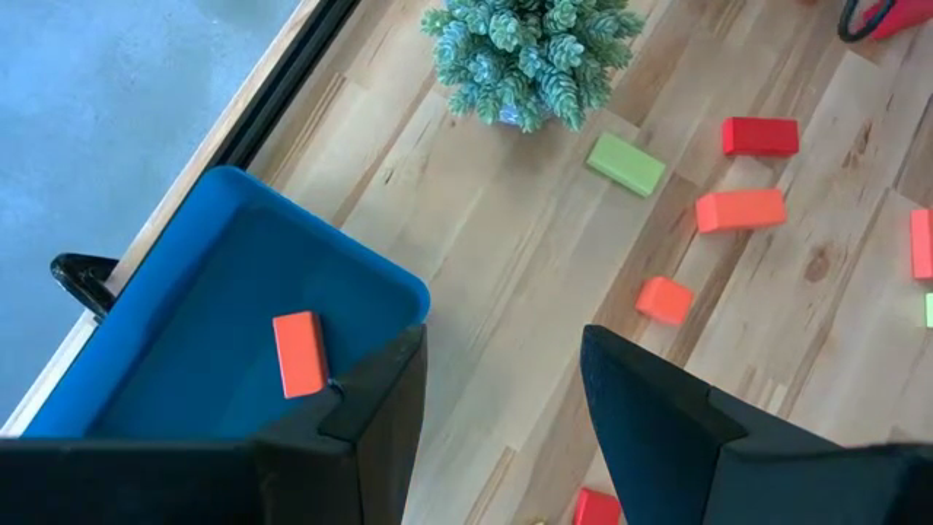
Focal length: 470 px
Sweeping a sheet leftward across the whole view, which ends up covered last: the yellow-green block at (620, 161) or the orange-red block at (299, 341)?
the orange-red block
Which would survive longer if the image were gradually cropped from the left: the red block at (763, 137) or the yellow-green block at (620, 161)?
the red block
